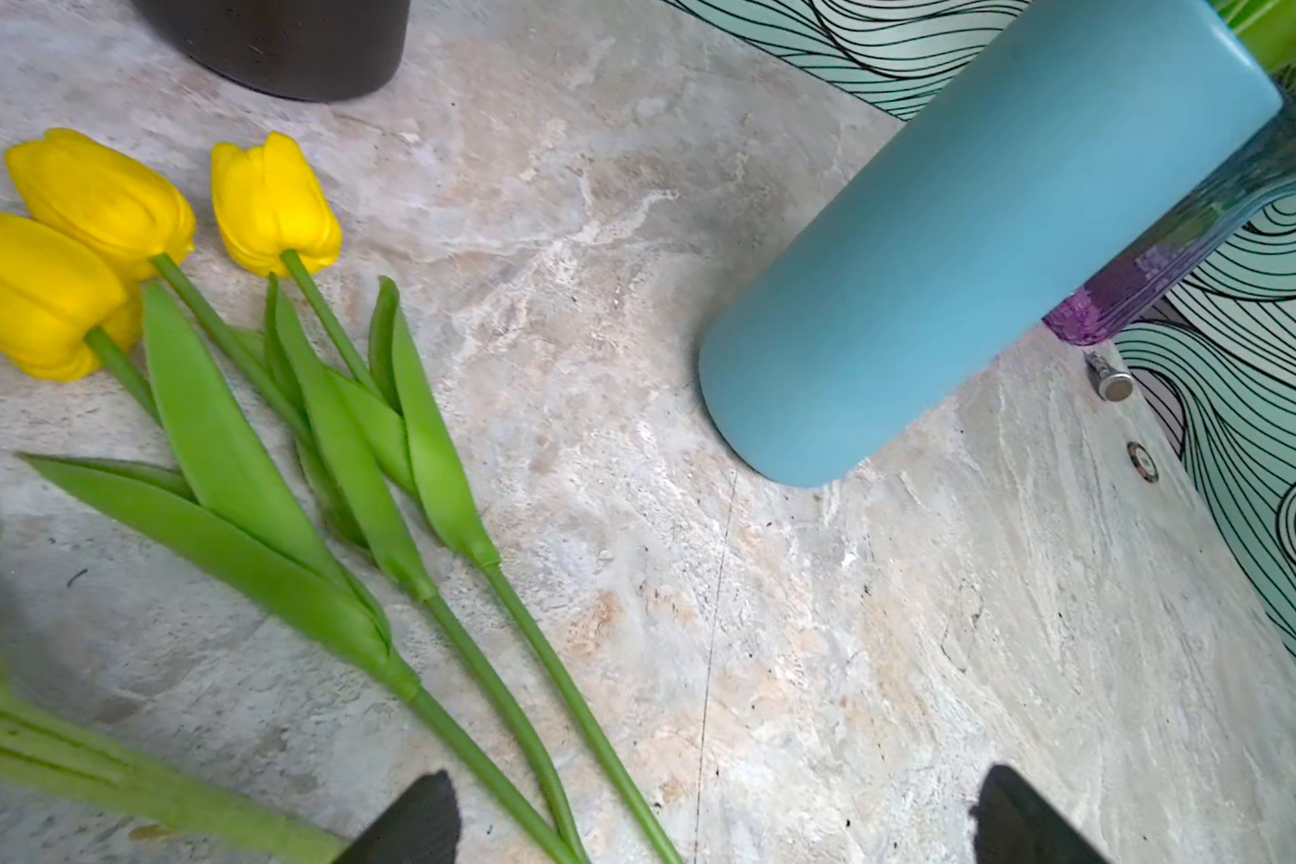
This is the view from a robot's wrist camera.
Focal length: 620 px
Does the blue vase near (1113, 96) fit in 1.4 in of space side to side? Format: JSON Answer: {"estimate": false}
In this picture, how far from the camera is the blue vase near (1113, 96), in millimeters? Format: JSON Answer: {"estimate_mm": 178}
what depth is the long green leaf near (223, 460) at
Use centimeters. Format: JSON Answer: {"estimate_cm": 17.3}
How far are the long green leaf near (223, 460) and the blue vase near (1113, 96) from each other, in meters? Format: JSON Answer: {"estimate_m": 0.269}
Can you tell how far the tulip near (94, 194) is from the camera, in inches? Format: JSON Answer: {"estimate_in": 7.1}
